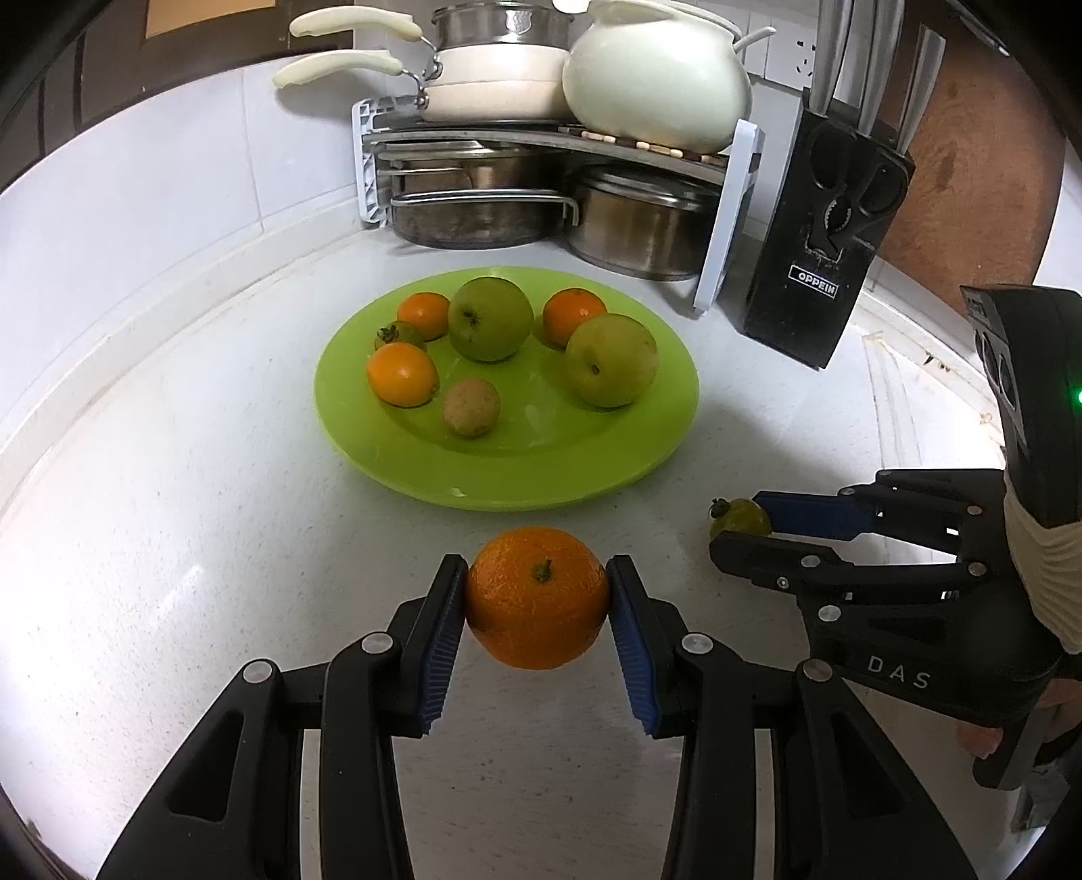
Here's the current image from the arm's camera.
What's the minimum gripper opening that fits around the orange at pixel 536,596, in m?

0.04 m

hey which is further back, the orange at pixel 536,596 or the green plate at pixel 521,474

the green plate

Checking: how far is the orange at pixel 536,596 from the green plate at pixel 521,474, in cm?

9 cm

